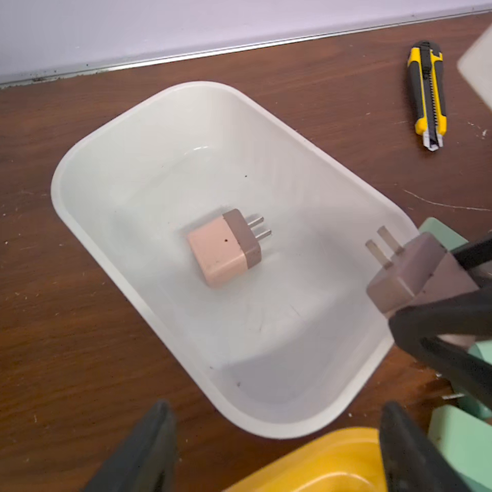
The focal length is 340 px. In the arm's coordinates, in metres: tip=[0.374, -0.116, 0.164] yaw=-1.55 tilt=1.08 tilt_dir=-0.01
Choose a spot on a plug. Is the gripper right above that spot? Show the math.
Plug: at (225, 246)
Spot straight below the gripper: (262, 435)
Error right in the picture ≈ -0.028 m
Error up in the picture ≈ 0.116 m
Picture right, in the arm's axes = (cos(yaw), sin(yaw)) = (cos(-1.55), sin(-1.55)) = (0.021, -1.000)
Picture up, in the arm's axes = (-sin(yaw), cos(yaw)) = (1.000, 0.021)
Move = error right × picture right + error up × picture up = -0.028 × (0.021, -1.000) + 0.116 × (1.000, 0.021) = (0.115, 0.030) m
Goal = tip + move = (0.374, -0.116) + (0.115, 0.030) = (0.489, -0.086) m
Length of the move = √(0.115² + 0.030²) = 0.119 m
Lined up (within 0.02 m)? 0.119 ≥ 0.02, so no
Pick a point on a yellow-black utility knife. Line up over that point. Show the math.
Yellow-black utility knife: at (425, 61)
Spot straight below the gripper: (262, 435)
Error right in the picture ≈ 0.184 m
Error up in the picture ≈ 0.344 m
Picture right, in the arm's axes = (cos(yaw), sin(yaw)) = (cos(-1.55), sin(-1.55)) = (0.021, -1.000)
Picture up, in the arm's axes = (-sin(yaw), cos(yaw)) = (1.000, 0.021)
Move = error right × picture right + error up × picture up = 0.184 × (0.021, -1.000) + 0.344 × (1.000, 0.021) = (0.348, -0.177) m
Goal = tip + move = (0.374, -0.116) + (0.348, -0.177) = (0.722, -0.293) m
Length of the move = √(0.348² + (-0.177)²) = 0.390 m
Lined up before the move (within 0.02 m)? 0.390 ≥ 0.02, so no
